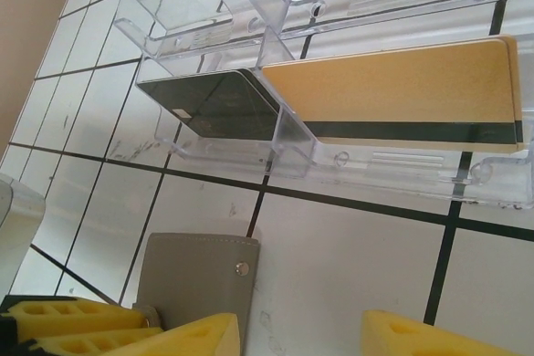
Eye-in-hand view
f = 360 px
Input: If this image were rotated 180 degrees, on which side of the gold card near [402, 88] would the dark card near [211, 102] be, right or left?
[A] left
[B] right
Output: [B] right
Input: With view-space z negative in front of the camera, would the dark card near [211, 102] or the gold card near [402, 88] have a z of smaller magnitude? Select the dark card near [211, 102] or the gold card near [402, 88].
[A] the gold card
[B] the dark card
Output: [A] the gold card
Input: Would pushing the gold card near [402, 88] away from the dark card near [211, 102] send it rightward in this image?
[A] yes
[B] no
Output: [A] yes
